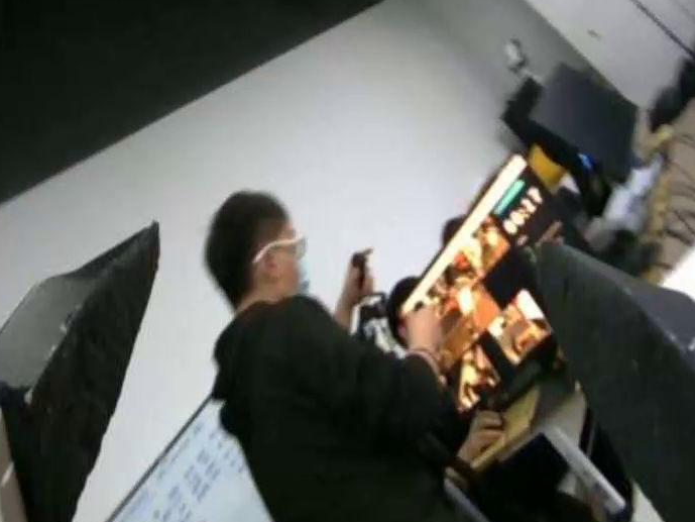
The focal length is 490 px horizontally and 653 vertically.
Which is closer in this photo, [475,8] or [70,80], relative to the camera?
[70,80]

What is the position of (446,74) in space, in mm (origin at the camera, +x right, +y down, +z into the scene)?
(1259, -1805, 6423)

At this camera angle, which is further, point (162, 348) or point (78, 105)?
point (78, 105)

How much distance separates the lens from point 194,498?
90.29 inches

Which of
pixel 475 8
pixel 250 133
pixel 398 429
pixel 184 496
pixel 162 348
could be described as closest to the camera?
pixel 398 429

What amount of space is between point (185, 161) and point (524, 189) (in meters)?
3.128

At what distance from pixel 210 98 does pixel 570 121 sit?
326.3 centimetres

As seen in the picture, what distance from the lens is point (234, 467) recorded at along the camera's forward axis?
2.426 metres

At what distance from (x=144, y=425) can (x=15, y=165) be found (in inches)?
67.41

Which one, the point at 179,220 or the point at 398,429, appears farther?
the point at 179,220

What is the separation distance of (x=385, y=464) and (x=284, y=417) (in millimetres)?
207

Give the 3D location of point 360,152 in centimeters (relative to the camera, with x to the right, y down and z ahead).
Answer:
(12.4, -82.8, 504.2)

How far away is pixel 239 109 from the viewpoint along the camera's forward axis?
14.776 ft

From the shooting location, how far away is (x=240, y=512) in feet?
7.792

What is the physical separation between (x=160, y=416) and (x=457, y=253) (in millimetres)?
1887

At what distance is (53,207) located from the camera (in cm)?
320.3

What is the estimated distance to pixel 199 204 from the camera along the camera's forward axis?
3788 millimetres

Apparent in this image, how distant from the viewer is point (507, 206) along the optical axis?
1.458 meters

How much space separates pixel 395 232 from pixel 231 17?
236.5cm

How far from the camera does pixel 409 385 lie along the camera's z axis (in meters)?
0.949

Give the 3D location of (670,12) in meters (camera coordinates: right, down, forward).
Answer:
(3.817, -2.213, 6.088)

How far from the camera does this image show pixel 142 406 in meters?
2.662

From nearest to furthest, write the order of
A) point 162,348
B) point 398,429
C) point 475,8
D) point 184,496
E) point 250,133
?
1. point 398,429
2. point 184,496
3. point 162,348
4. point 250,133
5. point 475,8
